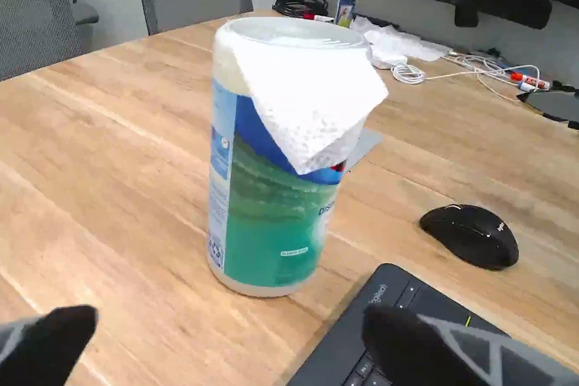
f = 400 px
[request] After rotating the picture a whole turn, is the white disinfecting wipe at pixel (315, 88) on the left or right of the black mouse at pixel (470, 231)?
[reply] Left.
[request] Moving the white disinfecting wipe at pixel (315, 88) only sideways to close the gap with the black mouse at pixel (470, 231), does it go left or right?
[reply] Right.
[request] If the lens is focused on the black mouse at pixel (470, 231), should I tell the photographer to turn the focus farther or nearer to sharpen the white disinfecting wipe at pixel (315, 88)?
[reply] Nearer.
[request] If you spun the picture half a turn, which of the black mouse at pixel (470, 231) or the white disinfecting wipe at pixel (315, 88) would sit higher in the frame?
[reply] The black mouse.
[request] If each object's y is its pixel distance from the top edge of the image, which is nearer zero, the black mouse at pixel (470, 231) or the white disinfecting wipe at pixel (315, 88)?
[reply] The white disinfecting wipe.
